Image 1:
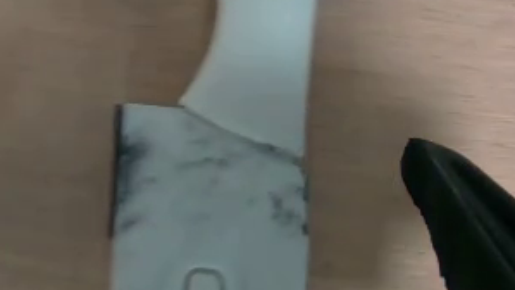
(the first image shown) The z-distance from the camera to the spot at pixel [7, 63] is 0.154m.
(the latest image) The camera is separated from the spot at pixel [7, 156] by 0.153m.
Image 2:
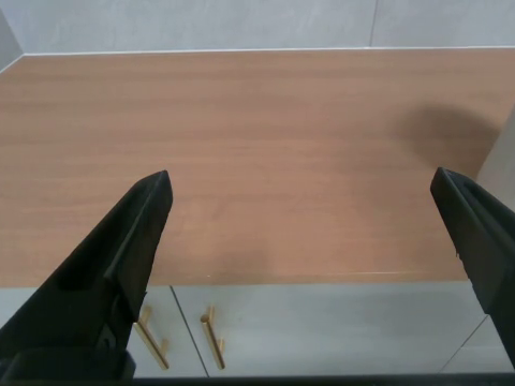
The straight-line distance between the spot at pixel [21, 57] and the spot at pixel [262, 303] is 0.813m.
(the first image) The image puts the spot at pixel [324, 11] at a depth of 0.168m.
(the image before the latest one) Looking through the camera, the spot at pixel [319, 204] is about 0.166m away.
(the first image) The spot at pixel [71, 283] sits 0.153m from the camera.
